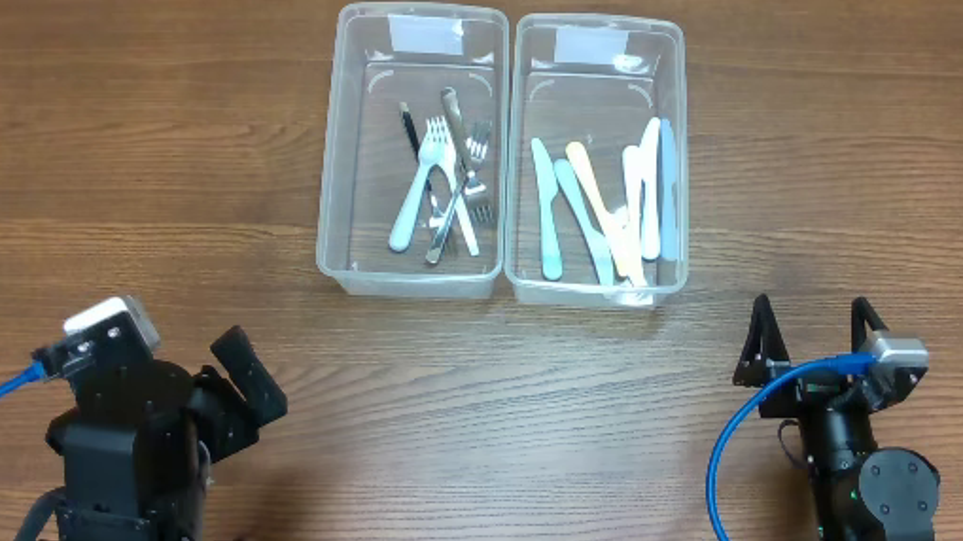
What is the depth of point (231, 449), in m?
0.581
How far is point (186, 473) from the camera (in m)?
0.470
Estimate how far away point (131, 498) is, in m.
0.433
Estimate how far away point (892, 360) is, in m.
0.730
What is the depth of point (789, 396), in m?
0.695
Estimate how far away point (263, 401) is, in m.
0.595
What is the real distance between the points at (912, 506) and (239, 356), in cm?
47.4
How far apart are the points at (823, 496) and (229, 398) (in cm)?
45.6
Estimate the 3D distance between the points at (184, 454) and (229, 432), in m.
0.112
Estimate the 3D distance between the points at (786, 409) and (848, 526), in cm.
10.7
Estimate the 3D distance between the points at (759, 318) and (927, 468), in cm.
19.0
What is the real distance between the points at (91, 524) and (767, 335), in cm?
50.5
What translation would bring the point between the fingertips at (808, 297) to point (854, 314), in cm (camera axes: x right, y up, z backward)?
4.5, -1.6, -1.3
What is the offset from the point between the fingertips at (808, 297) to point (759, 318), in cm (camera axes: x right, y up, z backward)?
-4.7, -1.8, 1.5
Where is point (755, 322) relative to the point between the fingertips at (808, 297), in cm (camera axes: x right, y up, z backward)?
-5.1, -2.1, 1.6
